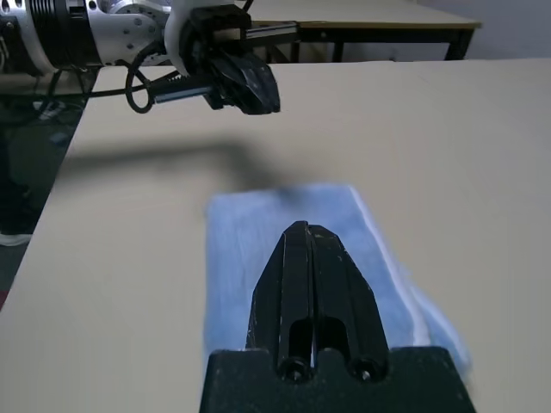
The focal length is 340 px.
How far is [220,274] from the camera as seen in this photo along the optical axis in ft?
0.834

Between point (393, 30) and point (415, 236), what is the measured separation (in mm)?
1122

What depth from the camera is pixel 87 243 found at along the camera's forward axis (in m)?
0.267

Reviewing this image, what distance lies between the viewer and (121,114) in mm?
439

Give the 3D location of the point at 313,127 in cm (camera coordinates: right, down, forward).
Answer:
(5.9, -10.9, 46.4)

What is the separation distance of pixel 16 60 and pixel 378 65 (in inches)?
26.43

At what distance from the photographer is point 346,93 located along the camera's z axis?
58.6 cm

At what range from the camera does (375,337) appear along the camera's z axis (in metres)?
0.074

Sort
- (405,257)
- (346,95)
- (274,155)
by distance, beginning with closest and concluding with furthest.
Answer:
(405,257) < (274,155) < (346,95)

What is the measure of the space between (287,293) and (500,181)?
1.424 ft

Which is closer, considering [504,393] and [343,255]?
[343,255]

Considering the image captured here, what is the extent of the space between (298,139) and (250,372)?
1.280ft

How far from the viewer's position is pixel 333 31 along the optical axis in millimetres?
1135

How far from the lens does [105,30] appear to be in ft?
0.957

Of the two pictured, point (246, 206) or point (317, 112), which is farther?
point (317, 112)

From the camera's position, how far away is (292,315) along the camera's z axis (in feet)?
0.260

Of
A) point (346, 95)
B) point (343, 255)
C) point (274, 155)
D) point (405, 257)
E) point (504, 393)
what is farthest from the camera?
point (346, 95)

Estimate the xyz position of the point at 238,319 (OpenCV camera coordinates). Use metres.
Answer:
(-0.021, 0.074, 0.222)

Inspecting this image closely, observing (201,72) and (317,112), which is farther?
(317,112)

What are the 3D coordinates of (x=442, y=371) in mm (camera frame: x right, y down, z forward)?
(31, 30, 61)

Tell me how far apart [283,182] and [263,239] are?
0.092 meters

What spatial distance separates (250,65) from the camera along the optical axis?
24.0 cm

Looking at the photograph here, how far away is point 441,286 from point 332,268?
216mm
